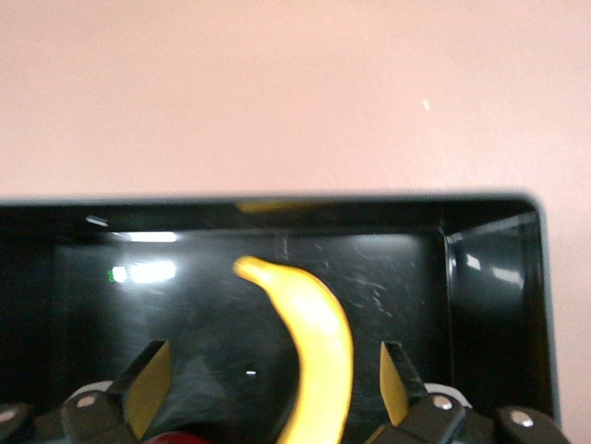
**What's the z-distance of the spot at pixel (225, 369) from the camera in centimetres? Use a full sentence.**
The camera is separated from the spot at pixel (225, 369) by 26.3 centimeters.

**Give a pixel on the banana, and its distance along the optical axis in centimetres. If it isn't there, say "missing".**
(319, 338), 23.2 centimeters

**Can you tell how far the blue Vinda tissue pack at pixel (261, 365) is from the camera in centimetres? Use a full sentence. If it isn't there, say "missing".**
missing

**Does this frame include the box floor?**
Yes

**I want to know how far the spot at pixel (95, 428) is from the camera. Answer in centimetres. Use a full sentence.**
By my estimate, the spot at pixel (95, 428) is 8.9 centimeters from the camera.

